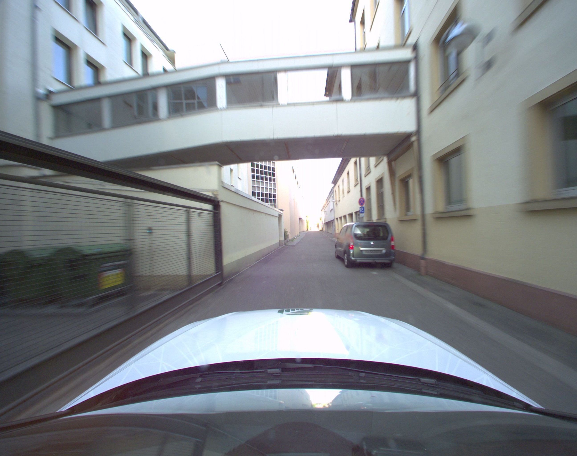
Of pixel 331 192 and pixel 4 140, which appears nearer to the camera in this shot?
pixel 4 140

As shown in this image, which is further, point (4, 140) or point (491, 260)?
point (491, 260)

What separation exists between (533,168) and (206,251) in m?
7.02

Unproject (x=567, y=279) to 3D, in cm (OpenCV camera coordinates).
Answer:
(379, 73, 298)

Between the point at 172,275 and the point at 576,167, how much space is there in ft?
29.3

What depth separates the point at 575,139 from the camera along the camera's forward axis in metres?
3.44

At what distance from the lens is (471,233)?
476 centimetres

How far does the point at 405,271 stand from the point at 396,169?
4.14 metres

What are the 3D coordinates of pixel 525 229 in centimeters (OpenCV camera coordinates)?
(382, 4, 354)

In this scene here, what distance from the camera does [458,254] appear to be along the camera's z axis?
520cm

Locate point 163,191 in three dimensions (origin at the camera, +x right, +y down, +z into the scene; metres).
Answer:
(-2.28, -0.61, 3.83)

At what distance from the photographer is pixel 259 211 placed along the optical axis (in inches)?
434

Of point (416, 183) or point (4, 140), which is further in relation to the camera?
point (416, 183)

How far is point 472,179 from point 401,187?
3987mm

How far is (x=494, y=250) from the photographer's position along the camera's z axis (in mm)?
4171

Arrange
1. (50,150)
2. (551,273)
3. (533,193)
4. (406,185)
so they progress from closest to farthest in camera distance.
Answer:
(50,150)
(551,273)
(533,193)
(406,185)

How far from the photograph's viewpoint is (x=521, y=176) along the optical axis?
3.53 m

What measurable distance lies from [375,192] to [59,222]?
13.0 m

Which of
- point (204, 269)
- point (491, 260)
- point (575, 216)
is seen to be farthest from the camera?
point (204, 269)

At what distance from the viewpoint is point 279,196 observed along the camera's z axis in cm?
2475

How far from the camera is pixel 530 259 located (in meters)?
3.49

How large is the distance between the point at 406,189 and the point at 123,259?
976 centimetres

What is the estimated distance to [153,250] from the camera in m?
6.39
